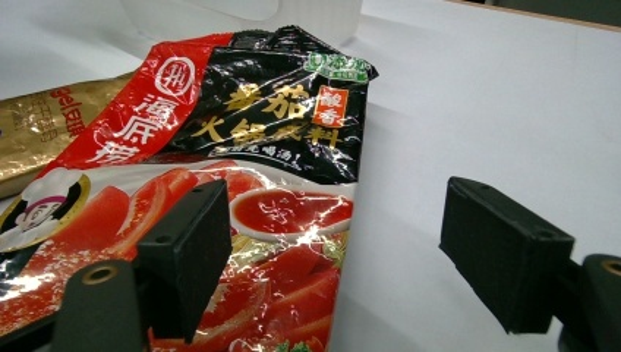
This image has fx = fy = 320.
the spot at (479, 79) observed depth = 0.249 m.
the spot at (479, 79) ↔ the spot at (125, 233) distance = 0.261 m.
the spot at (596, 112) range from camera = 0.219 m.
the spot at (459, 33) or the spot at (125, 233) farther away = The spot at (459, 33).
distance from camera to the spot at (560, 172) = 0.183 m.
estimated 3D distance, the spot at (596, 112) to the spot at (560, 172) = 0.077 m.
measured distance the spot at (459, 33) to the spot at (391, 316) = 0.285 m.
